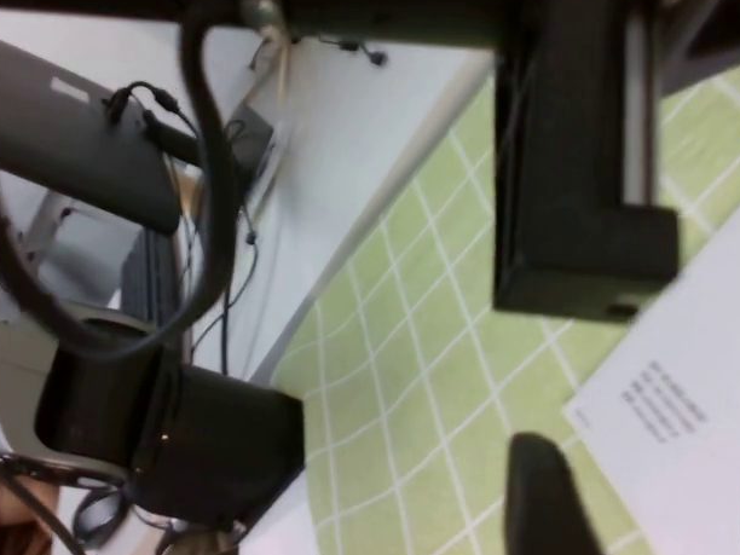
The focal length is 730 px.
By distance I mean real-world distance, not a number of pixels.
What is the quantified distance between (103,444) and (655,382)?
295mm

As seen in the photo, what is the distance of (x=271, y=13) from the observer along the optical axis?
107 millimetres

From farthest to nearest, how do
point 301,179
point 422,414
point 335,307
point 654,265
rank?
point 301,179
point 335,307
point 422,414
point 654,265

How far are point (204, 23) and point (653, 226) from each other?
67 millimetres

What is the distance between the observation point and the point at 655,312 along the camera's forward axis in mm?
275

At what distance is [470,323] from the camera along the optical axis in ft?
1.225

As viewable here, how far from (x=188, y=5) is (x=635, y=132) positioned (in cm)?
6.4

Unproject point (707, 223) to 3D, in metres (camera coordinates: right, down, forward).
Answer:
(0.122, -0.020, 0.269)

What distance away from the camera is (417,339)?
0.411m

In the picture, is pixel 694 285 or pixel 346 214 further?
pixel 346 214

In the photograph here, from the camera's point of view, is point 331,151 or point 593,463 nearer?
point 593,463

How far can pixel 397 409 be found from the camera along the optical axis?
0.405 meters

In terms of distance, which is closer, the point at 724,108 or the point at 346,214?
the point at 724,108

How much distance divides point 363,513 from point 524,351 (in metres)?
0.138

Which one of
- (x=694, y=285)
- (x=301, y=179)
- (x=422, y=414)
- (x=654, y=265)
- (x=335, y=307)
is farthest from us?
(x=301, y=179)

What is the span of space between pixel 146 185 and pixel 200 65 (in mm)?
612

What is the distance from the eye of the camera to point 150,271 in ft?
3.035

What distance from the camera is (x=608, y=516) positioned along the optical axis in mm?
264

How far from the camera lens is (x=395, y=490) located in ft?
1.246

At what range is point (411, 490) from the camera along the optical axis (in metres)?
0.368

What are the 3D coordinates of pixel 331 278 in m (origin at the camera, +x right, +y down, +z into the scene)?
(-0.030, 0.001, 0.572)

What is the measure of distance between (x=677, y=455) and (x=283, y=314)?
400 millimetres

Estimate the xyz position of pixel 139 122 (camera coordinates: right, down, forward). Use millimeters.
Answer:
(-255, -171, 819)
